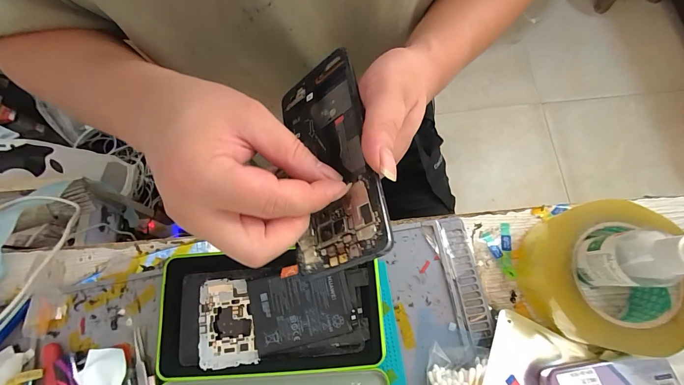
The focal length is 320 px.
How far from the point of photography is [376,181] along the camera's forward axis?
192mm

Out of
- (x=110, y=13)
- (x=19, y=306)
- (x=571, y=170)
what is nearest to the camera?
(x=110, y=13)

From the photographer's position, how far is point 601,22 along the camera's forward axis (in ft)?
4.077

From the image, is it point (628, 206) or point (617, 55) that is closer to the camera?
point (628, 206)

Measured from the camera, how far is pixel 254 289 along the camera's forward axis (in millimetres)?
280

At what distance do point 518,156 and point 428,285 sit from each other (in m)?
0.980

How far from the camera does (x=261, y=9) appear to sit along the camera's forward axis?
10.30 inches

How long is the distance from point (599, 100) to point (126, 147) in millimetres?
1572

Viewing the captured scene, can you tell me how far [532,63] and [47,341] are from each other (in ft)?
4.752

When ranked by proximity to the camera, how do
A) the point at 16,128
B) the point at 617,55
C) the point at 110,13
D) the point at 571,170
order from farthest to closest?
the point at 617,55 → the point at 571,170 → the point at 16,128 → the point at 110,13

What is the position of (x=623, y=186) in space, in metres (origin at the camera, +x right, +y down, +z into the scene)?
(0.912, -0.020, 1.052)

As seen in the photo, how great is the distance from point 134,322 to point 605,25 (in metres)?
1.711

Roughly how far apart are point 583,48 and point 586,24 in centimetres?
10.8

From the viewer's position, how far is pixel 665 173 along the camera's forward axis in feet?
3.403

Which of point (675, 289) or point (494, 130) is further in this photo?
point (494, 130)

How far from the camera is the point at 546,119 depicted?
1148 millimetres

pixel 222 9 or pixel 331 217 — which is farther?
pixel 222 9

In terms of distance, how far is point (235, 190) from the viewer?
15.8cm

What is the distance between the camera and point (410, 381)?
0.277 m

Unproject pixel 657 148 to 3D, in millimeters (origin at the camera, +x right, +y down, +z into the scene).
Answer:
(1052, -148, 1081)

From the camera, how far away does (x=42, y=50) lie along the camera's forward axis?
258 millimetres

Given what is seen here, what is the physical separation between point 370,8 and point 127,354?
14.65 inches

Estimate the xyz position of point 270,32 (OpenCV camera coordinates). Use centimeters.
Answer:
(-6.3, -14.1, 28.6)
